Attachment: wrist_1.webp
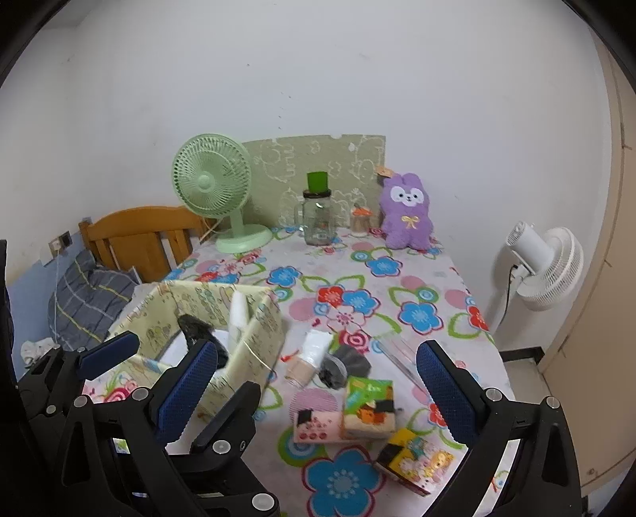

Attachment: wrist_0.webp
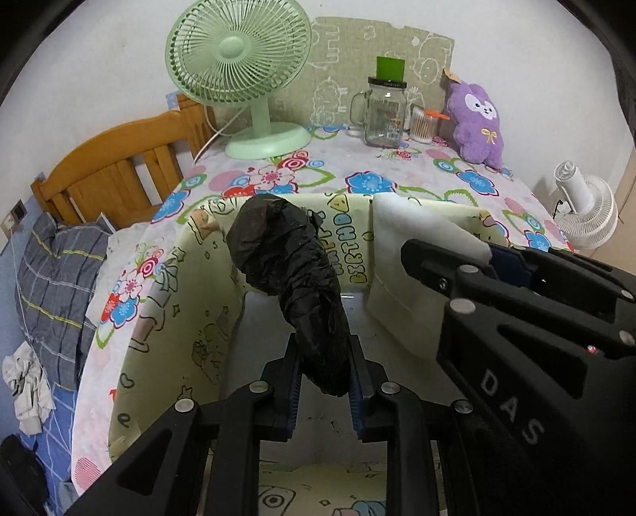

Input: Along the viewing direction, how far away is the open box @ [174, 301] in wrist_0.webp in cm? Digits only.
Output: 10.8
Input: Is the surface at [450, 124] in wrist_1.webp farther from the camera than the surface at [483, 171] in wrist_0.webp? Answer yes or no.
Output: yes
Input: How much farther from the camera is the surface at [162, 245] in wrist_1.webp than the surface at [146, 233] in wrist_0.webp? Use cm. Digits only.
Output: 61.0
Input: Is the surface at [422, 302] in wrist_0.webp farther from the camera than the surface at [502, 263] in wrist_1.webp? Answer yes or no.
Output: no
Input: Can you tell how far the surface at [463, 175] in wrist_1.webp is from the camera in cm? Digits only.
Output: 60.4
